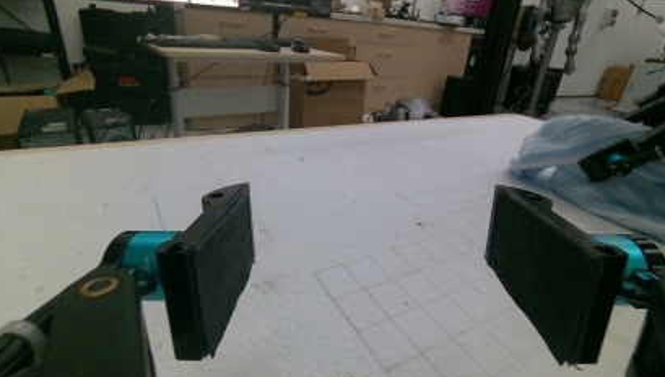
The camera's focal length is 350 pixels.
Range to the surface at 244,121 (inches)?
approximately 92.1 in
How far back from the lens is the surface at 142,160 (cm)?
approximately 33.3 cm
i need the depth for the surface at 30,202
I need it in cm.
approximately 24.6 cm
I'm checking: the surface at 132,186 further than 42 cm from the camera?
no
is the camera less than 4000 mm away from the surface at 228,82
yes
